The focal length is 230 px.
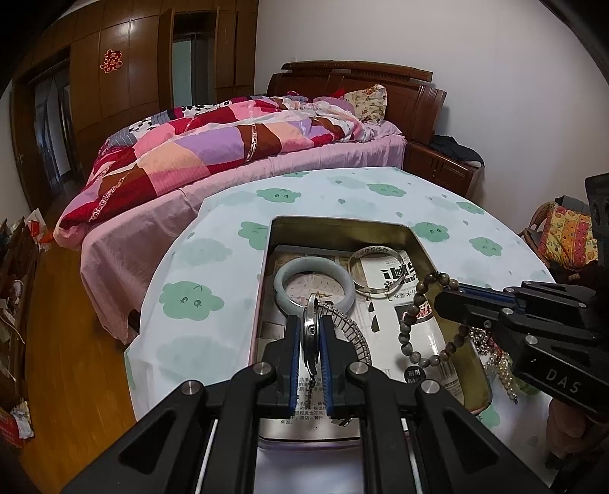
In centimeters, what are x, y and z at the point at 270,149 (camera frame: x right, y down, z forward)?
(-15.3, -46.7, 88.1)

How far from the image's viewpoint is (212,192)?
2.360 ft

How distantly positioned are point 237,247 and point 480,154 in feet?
6.34

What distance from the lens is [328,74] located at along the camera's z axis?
1.73 m

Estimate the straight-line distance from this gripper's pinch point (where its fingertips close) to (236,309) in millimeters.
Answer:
84

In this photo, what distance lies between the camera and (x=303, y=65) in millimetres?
1876

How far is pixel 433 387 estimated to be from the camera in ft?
0.21

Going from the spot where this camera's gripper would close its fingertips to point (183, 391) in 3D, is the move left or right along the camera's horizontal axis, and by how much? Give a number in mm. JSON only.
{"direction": "left", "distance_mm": 41}

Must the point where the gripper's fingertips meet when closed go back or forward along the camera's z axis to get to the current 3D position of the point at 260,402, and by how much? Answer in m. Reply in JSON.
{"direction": "back", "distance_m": 0.064}

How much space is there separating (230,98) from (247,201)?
129.28 inches

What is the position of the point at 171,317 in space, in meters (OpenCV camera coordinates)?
(-0.116, 0.048, 0.173)

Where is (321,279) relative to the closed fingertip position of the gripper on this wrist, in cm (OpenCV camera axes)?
(1.5, -1.7, 9.8)

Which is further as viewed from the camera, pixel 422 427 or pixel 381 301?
pixel 381 301

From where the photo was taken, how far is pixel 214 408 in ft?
0.21

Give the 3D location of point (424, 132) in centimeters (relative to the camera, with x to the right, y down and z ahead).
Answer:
(86.2, -95.3, 136.6)

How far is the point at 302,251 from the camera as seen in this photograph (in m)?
0.25

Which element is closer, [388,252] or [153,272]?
[388,252]

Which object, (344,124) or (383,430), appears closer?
(383,430)

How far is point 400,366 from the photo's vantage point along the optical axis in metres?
0.16

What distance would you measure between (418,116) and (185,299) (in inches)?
72.25

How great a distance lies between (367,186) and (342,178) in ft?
0.16

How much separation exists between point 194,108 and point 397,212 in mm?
2086

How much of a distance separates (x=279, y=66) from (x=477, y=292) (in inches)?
132.28

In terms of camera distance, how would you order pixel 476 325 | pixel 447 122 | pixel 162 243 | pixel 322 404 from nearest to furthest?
pixel 476 325 < pixel 322 404 < pixel 162 243 < pixel 447 122

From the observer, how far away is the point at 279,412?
0.07 metres

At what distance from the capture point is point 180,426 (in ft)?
0.15

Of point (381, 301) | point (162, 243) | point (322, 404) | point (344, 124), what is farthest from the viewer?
point (344, 124)
